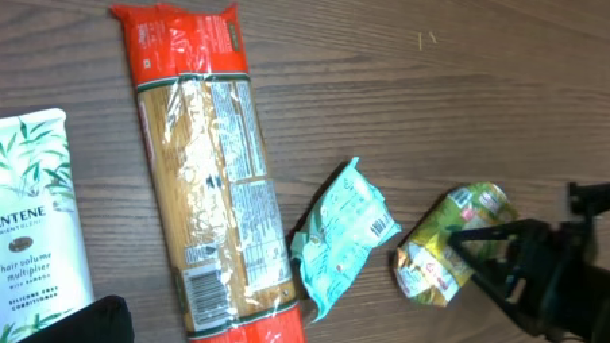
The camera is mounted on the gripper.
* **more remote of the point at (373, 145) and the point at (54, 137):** The point at (373, 145).
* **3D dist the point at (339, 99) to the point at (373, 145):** 2 inches.
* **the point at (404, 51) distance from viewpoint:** 18 inches.
